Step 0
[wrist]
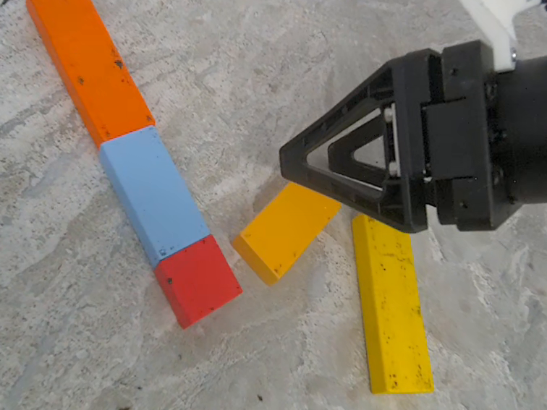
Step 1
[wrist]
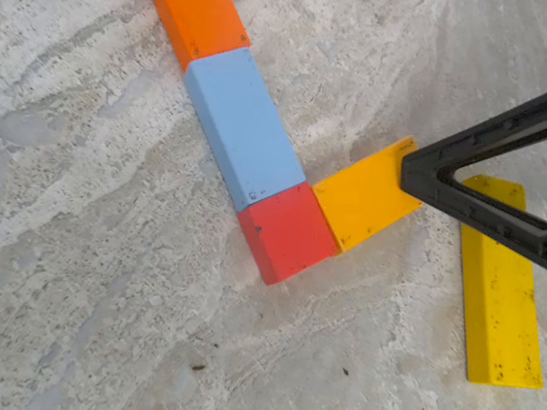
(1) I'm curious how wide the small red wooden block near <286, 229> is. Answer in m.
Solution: 0.03 m
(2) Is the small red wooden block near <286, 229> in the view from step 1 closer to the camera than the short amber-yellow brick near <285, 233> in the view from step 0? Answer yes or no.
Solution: yes
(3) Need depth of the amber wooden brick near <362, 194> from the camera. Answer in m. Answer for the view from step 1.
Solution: 0.21 m
